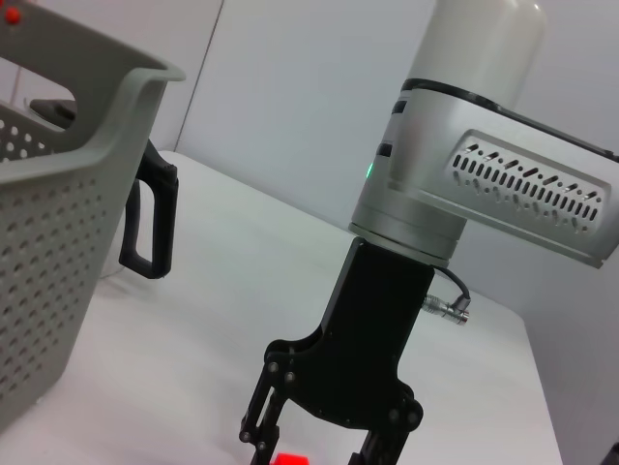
Tell me how much more distant the spot at (240, 104) is than the spot at (55, 97). (in mm) Answer: Around 279 millimetres deeper.
If I'm looking through this camera, how far away is the spot at (263, 349)? (in mm) Answer: Around 474 millimetres.
Would you say the spot at (103, 106) is behind the spot at (523, 264), depth-wise, from the camera's view? Answer: No
What distance is the spot at (204, 389) from the camera at? (in mm) Answer: Roughly 396 millimetres.
The spot at (495, 300) — depth? (in mm) Answer: About 850 millimetres.
